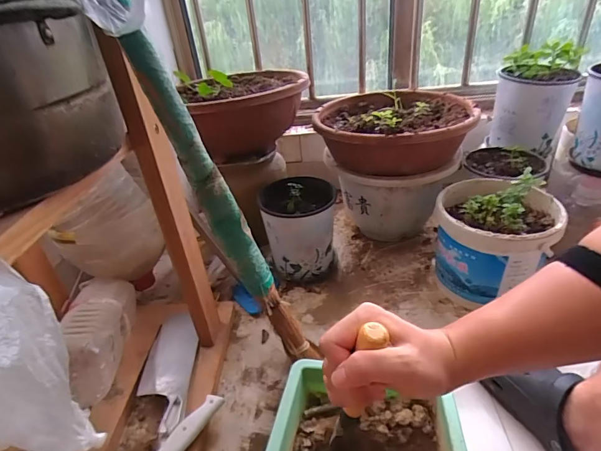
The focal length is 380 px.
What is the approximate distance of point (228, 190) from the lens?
459 millimetres

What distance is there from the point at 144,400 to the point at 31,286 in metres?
0.46

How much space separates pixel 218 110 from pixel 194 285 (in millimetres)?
300

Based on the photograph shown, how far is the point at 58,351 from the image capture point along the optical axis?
23.5 centimetres

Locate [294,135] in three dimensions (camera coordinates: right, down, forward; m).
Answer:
(-0.016, -0.245, 1.046)

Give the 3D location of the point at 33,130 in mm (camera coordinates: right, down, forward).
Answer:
(-206, -73, 296)

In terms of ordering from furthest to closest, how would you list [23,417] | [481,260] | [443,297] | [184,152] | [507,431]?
[443,297] > [481,260] > [507,431] > [184,152] > [23,417]

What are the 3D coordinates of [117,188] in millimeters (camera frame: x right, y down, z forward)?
(-335, -68, 700)

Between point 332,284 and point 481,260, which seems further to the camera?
point 332,284

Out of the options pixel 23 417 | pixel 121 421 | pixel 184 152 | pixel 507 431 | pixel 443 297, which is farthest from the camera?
pixel 443 297

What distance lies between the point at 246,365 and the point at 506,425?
0.40m

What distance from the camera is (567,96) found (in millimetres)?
784

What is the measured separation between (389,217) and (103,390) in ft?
2.01

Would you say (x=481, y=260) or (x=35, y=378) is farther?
(x=481, y=260)

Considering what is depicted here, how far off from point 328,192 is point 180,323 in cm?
38.5

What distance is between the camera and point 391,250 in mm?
889

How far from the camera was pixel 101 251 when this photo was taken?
665 millimetres

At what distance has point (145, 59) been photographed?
14.89 inches

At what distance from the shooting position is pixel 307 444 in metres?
0.43

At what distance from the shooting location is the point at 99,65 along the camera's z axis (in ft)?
1.15

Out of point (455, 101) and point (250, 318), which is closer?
point (250, 318)

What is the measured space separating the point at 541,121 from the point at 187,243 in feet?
2.48

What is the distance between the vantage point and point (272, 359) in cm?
66.4
